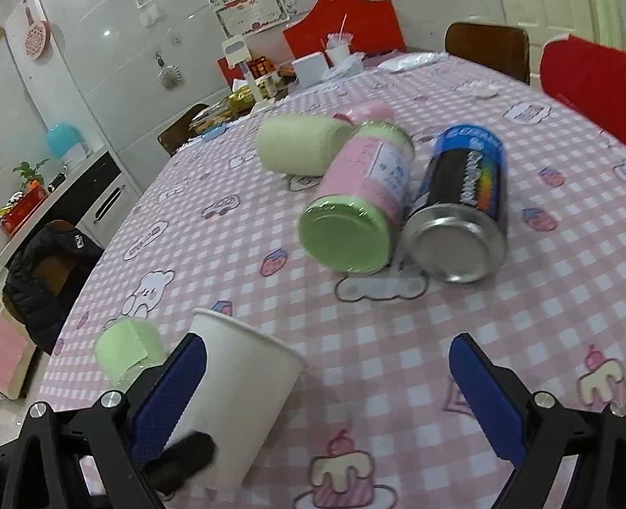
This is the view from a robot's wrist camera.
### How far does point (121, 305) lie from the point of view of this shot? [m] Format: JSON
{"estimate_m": 0.328}

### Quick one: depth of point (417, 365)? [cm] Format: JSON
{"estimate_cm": 15.9}

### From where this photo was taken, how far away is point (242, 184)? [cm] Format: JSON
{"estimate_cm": 43.2}

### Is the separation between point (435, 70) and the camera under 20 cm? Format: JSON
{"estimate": false}

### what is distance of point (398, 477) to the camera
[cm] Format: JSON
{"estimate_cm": 11.7}

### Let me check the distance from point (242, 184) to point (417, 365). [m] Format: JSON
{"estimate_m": 0.358}

